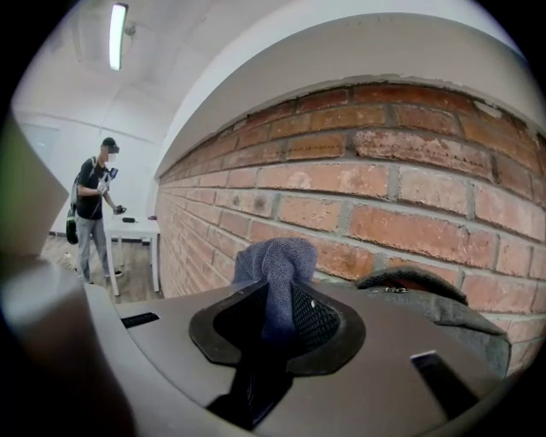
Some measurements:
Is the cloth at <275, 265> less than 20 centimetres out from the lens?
Yes.
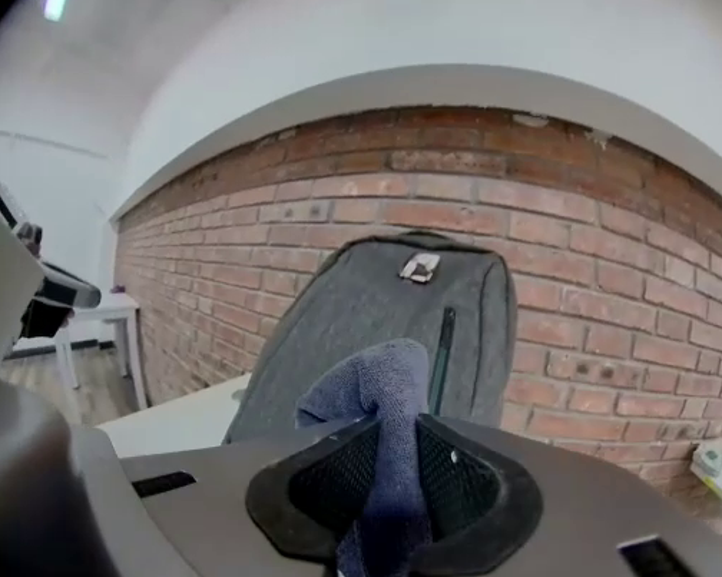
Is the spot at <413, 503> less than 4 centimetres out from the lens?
No.
